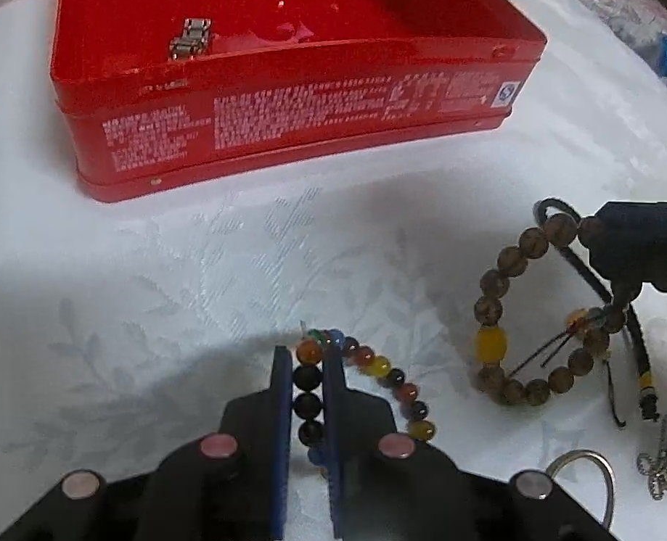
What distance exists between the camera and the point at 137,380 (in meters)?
0.15

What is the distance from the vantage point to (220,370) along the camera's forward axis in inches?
6.16

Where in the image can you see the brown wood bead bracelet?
[530,328]

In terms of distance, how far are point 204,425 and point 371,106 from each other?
0.504 feet

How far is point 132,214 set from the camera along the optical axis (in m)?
0.18

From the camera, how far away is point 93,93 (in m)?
0.13

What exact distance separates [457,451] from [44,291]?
0.18 meters

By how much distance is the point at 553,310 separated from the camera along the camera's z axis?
19.8cm

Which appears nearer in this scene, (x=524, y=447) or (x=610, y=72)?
(x=524, y=447)

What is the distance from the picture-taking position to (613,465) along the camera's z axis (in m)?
0.17

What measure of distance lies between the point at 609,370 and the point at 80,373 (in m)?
0.23

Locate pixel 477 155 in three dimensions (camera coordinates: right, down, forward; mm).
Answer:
(83, -65, 240)

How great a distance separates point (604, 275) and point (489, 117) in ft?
0.48

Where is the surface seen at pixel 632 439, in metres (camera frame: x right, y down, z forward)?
(0.148, 0.084, 0.172)

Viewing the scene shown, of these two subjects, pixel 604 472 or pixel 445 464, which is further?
pixel 604 472

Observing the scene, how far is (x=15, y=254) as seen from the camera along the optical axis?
0.16 metres

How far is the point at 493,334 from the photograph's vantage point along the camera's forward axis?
0.564 feet

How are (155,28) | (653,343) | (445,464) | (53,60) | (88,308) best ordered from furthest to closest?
1. (155,28)
2. (653,343)
3. (88,308)
4. (53,60)
5. (445,464)

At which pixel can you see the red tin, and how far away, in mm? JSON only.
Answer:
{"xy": [290, 96], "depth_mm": 172}
